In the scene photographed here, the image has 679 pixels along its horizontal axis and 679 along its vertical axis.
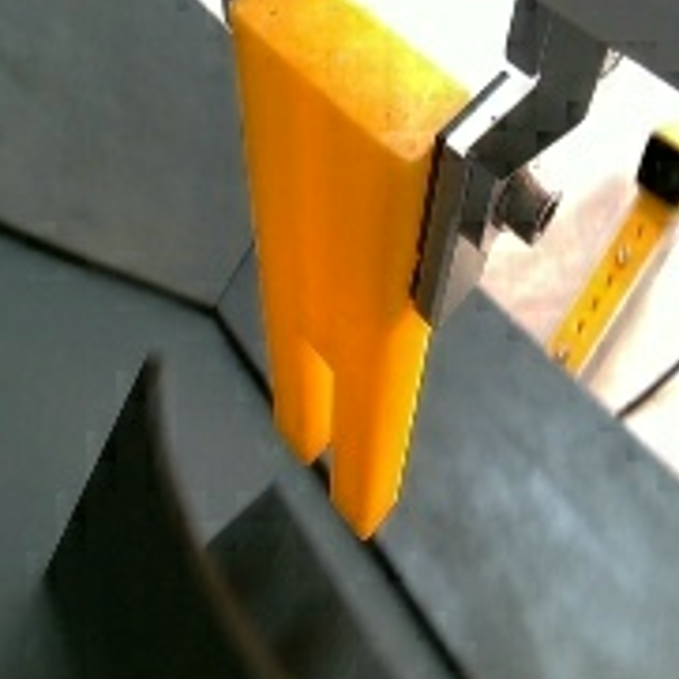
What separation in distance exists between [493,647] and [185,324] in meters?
0.277

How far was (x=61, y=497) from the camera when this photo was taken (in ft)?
0.791

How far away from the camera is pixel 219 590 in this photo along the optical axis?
0.553 ft

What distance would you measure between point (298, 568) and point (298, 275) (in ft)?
0.437

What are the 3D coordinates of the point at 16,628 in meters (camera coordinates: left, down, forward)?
(0.105, 0.071, 0.188)

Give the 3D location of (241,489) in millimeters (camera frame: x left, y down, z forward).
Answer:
(57, 66, 344)

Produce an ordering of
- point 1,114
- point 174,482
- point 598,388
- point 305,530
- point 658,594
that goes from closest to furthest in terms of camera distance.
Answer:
1. point 174,482
2. point 305,530
3. point 1,114
4. point 658,594
5. point 598,388

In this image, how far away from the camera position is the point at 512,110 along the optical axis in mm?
103

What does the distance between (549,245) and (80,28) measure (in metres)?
0.440

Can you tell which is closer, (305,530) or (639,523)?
(305,530)

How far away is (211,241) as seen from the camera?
499 mm

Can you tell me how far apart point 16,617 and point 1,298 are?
6.57 inches

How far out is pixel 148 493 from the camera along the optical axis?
0.186m

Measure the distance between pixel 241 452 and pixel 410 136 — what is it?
0.943 feet

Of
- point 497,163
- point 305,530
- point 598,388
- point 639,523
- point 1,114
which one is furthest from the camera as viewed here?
point 598,388

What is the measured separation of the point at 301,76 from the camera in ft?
0.391

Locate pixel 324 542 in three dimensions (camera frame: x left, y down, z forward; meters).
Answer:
(0.010, 0.094, 0.365)

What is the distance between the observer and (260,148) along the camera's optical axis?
14.5 centimetres

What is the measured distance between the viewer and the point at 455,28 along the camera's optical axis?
27.26 inches

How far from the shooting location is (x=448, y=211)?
11.3cm

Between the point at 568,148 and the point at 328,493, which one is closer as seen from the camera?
the point at 328,493

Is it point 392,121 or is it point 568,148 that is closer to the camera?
point 392,121

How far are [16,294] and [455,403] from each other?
0.304 m
